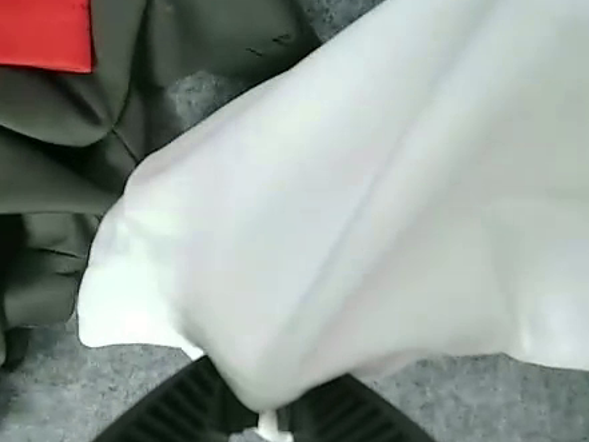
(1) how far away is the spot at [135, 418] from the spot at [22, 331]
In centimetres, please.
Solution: The estimated distance from the spot at [135, 418] to the spot at [22, 331] is 13.4 centimetres.
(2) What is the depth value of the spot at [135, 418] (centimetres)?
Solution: The spot at [135, 418] is at a depth of 10.0 centimetres.
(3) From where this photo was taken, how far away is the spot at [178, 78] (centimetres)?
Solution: From the viewpoint of this photo, the spot at [178, 78] is 18.8 centimetres away.
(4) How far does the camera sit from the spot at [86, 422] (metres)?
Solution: The distance from the camera to the spot at [86, 422] is 0.219 metres.
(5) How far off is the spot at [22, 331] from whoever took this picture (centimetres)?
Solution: Seen from the camera, the spot at [22, 331] lies at a depth of 21.5 centimetres.
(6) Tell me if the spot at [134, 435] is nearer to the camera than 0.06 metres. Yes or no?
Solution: No
